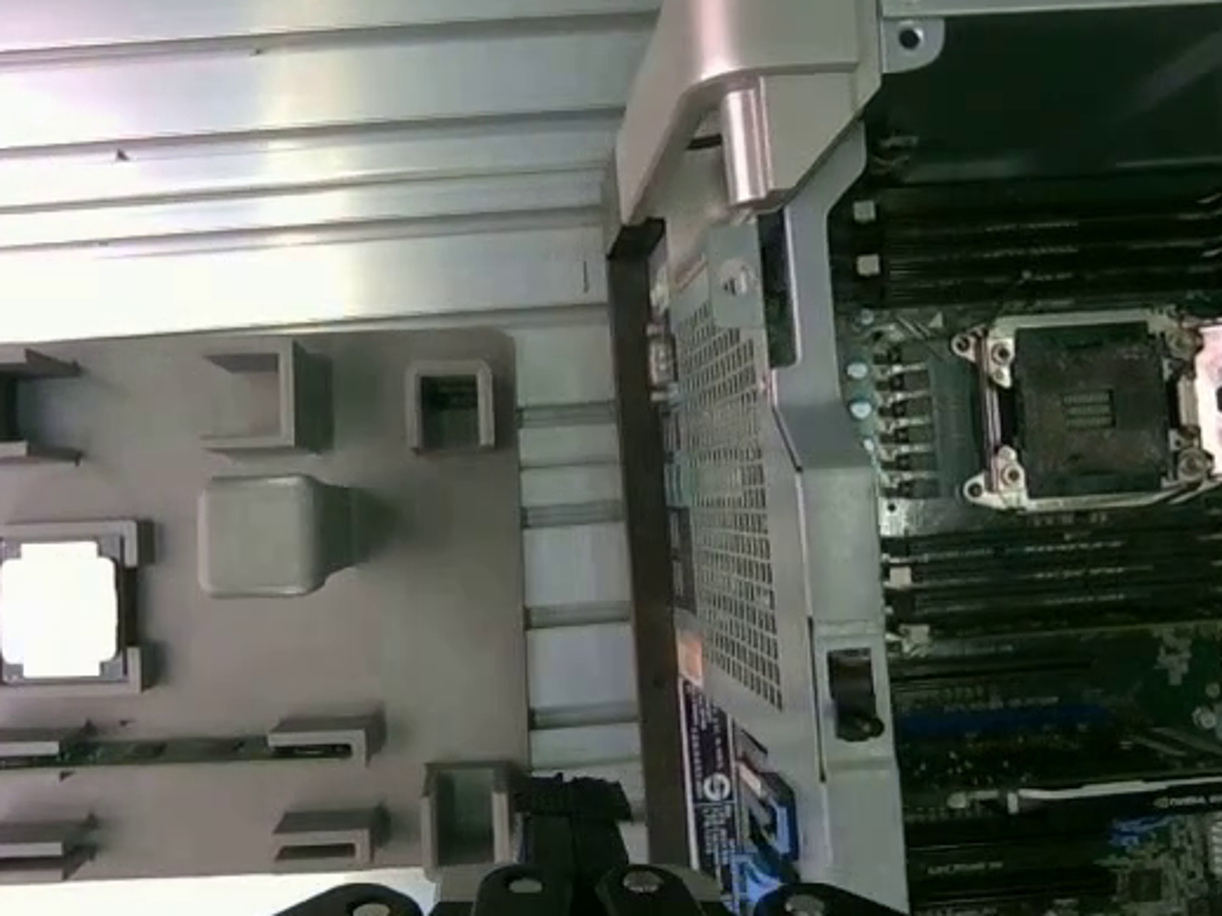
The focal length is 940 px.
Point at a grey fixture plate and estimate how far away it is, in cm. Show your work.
Pixel: (410, 636)
Endpoints: (233, 336), (249, 870)
Span in pixels = sqrt((249 - 233)^2 + (870 - 336)^2) = 534 px
Real span: about 20.3 cm
Distance = focal length * real span / span in pixels = 940 * 20.3 / 534 = 35.7 cm
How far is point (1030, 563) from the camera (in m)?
0.353
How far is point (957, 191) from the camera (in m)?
0.358
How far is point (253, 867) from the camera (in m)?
0.357
